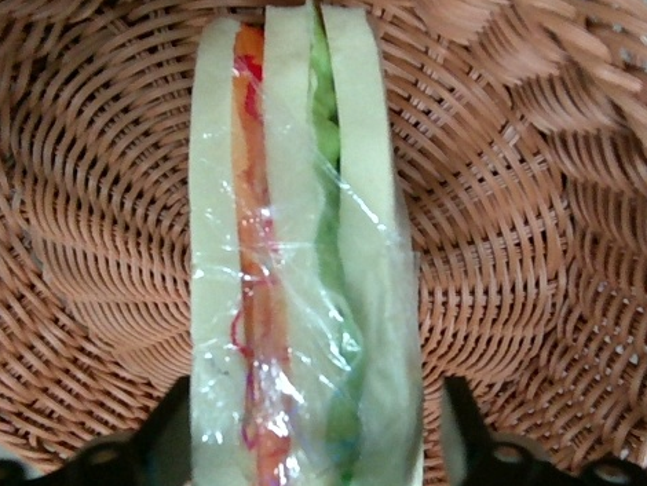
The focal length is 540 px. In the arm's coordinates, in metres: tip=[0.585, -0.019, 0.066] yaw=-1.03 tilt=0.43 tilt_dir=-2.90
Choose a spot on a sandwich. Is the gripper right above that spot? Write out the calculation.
Sandwich: pixel (299, 296)
Spot straight below the gripper: (350, 288)
Offset right in the picture ≈ 0.000 m
Offset up in the picture ≈ 0.054 m
Picture right, in the arm's axes = (cos(yaw), sin(yaw)) = (cos(-1.03), sin(-1.03)) = (0.515, -0.857)
Picture up, in the arm's axes = (-sin(yaw), cos(yaw)) = (0.857, 0.515)
Move = offset right * picture right + offset up * picture up = 0.000 * (0.515, -0.857) + 0.054 * (0.857, 0.515) = (0.046, 0.028) m
Target = tip + move = (0.585, -0.019) + (0.046, 0.028) = (0.631, 0.009) m
Length of the move = sqrt(0.046^2 + 0.028^2) = 0.054 m
Lined up (within 0.02 m)? 0.054 >= 0.02, so no
